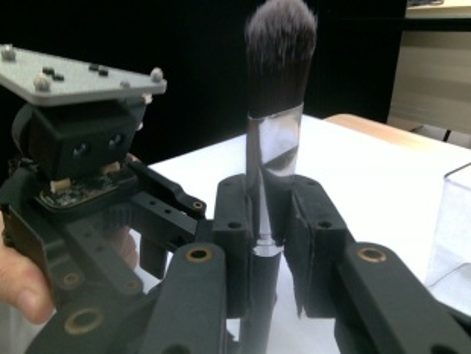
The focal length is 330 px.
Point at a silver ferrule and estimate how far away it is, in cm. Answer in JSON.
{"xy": [272, 131], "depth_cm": 8.0}
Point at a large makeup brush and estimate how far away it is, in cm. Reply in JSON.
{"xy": [281, 25], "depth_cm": 6.8}
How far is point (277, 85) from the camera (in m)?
0.075
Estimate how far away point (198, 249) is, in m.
0.070
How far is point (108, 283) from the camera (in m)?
0.120
